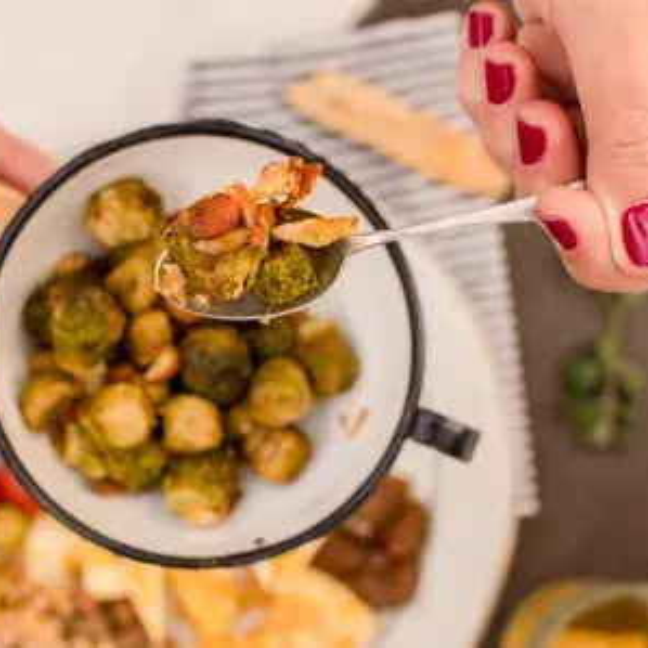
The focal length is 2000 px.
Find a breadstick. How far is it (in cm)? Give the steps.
Position in the image: (397, 131)
Opposite edges: (293, 83), (508, 185)
Size in pixels = √((508 − 293)² + (185 − 83)²) = 238 px
Real size ≈ 8.8 cm
Depth = focal length × real size ÷ size in pixels = 2000 × 8.8 ÷ 238 = 73.9 cm
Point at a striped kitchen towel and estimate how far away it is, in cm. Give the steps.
Position in the image: (382, 178)
Opposite edges: (304, 40), (538, 508)
Size in pixels = √((538 − 304)² + (508 − 40)²) = 523 px
Real size ≈ 19.5 cm
Depth = focal length × real size ÷ size in pixels = 2000 × 19.5 ÷ 523 = 74.6 cm
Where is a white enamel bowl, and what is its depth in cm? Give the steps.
Position in the image: (328, 425)
Opposite edges: (11, 222), (467, 456)
Size in pixels = √((467 − 11)² + (456 − 222)²) = 513 px
Real size ≈ 16.8 cm
Depth = focal length × real size ÷ size in pixels = 2000 × 16.8 ÷ 513 = 65.5 cm
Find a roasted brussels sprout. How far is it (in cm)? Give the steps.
Position in the image: (211, 265)
Opposite edges: (167, 248), (252, 280)
Size in pixels = √((252 − 167)² + (280 − 248)²) = 91 px
Real size ≈ 2.7 cm
Depth = focal length × real size ÷ size in pixels = 2000 × 2.7 ÷ 91 = 59.3 cm
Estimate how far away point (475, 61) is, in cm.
67.0
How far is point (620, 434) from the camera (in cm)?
78.0
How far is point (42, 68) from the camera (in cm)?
74.6
